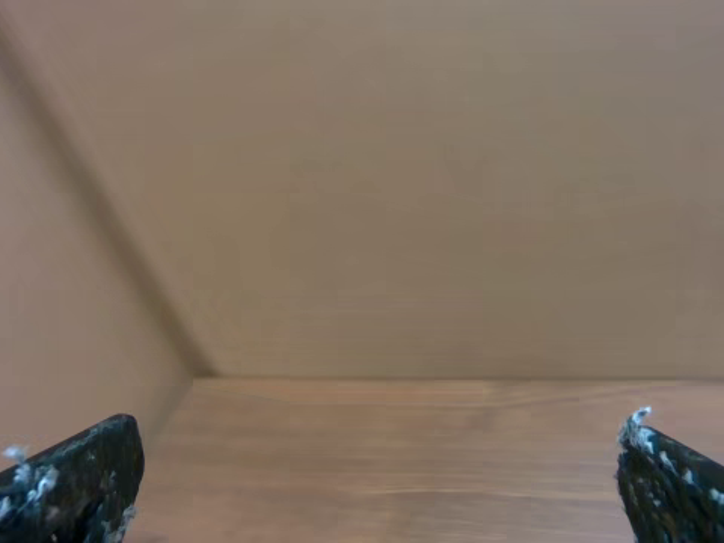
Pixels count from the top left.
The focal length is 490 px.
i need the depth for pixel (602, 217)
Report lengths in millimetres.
Roughly 489 millimeters.

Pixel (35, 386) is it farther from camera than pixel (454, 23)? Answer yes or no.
Yes.

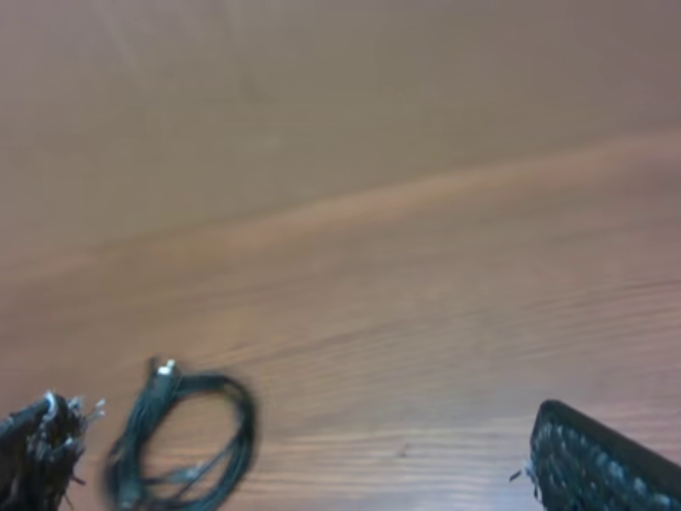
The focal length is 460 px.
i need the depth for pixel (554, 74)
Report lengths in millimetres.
Roughly 575 millimeters.

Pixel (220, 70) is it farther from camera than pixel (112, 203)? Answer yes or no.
No.

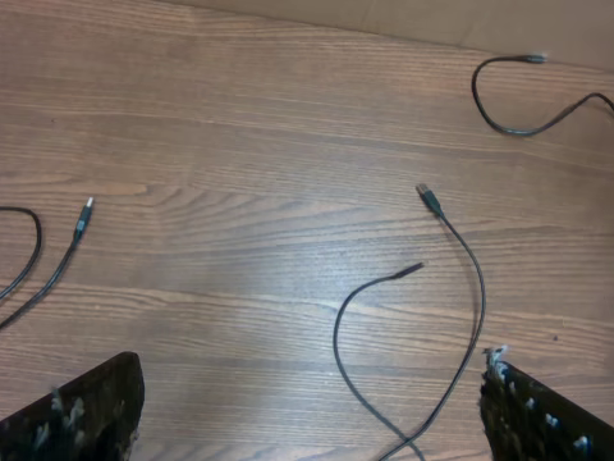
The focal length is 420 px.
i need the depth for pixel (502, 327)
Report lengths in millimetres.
Roughly 518 millimeters.

